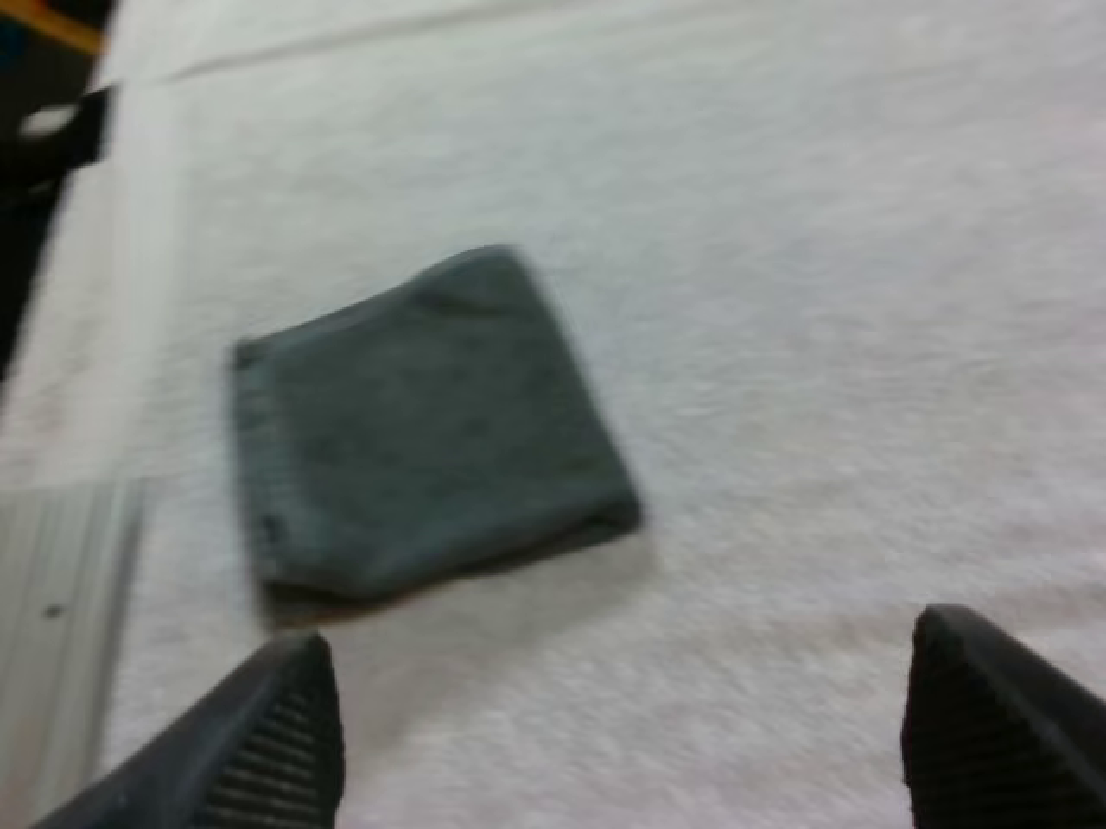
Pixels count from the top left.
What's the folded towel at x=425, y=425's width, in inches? Around 5.5 in, I'd say.
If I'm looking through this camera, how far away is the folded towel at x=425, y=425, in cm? The depth is 41.4 cm.
